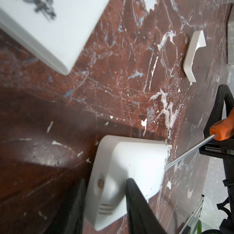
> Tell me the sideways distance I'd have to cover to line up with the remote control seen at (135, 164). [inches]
0.9in to the right
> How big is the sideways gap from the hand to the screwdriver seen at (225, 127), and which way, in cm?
17.1cm to the right
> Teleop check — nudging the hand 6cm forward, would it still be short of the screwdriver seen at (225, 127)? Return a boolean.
true
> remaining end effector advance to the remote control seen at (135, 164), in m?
0.014m
